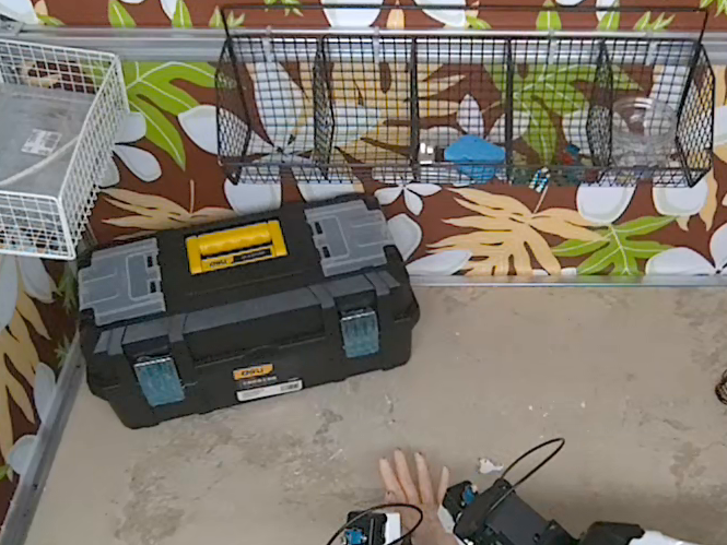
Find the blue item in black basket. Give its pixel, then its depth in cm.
(478, 160), 95.8 cm
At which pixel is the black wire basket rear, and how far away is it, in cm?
(380, 96), 99.5 cm
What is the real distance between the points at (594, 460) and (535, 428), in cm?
8.8
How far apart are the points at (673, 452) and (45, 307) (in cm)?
88.1
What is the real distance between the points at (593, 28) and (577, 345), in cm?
43.1
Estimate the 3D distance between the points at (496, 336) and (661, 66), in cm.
42.5
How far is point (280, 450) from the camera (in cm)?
104.6
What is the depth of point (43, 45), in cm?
92.5
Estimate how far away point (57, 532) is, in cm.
97.5
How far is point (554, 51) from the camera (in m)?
0.939
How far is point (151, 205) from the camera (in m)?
1.160
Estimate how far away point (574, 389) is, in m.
1.114
